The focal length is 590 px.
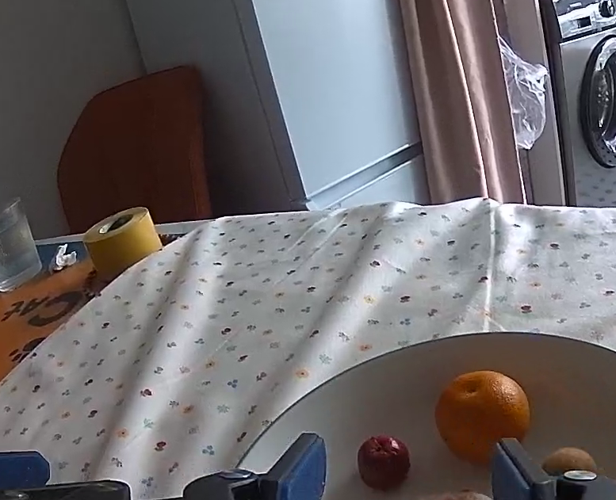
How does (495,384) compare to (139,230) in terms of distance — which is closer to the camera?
(495,384)

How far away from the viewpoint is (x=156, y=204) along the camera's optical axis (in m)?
1.197

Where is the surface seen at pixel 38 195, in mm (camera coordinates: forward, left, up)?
(1328, 657, 142)

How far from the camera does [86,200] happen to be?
4.276 feet

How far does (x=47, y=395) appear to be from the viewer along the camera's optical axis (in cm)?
43.3

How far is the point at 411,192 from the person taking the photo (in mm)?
1278

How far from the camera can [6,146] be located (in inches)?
49.33

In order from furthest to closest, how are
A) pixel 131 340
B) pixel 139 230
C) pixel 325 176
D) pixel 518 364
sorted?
pixel 325 176, pixel 139 230, pixel 131 340, pixel 518 364

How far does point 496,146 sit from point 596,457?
118.7 cm

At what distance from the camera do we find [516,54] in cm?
150.1

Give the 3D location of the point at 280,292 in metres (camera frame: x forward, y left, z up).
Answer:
(0.470, 0.022, -0.034)

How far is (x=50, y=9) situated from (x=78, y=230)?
1.759 ft

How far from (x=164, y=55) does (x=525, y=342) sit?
122.4cm

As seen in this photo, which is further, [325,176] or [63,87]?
[63,87]

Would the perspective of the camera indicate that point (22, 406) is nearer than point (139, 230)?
Yes

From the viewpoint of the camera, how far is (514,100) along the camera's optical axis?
1.404 meters

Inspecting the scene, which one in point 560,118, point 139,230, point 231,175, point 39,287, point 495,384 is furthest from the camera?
point 560,118

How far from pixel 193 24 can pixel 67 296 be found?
0.734 meters

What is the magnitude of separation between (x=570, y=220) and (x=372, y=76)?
798 millimetres

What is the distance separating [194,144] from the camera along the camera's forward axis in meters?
1.136

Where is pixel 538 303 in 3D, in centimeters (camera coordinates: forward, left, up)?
(35.9, -14.8, -3.4)

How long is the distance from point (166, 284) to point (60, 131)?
3.187 ft

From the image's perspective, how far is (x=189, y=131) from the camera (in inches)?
45.06
